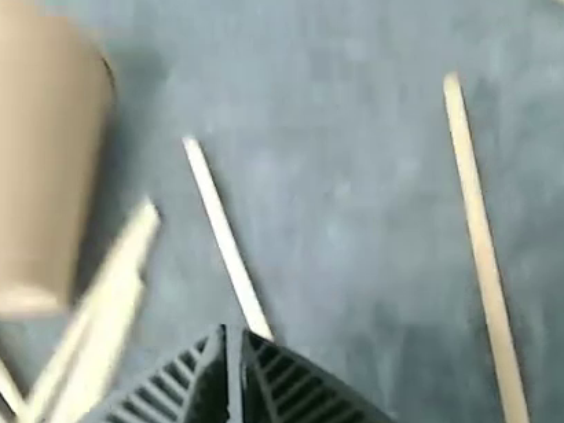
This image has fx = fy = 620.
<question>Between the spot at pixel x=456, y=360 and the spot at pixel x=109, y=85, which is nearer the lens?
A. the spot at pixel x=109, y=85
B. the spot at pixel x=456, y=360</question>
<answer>B. the spot at pixel x=456, y=360</answer>
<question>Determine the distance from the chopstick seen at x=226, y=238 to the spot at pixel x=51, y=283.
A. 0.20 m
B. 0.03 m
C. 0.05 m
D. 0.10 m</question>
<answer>C. 0.05 m</answer>
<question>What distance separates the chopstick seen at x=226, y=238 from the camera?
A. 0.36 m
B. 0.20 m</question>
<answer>B. 0.20 m</answer>
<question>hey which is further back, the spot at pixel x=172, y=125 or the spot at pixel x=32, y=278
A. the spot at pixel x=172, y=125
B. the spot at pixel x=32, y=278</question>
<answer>A. the spot at pixel x=172, y=125</answer>
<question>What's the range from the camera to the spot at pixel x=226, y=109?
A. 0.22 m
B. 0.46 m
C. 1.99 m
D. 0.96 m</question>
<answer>A. 0.22 m</answer>
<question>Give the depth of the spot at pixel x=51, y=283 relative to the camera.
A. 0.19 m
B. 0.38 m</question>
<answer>A. 0.19 m</answer>
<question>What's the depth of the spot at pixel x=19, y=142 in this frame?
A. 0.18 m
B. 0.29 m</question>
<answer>A. 0.18 m</answer>
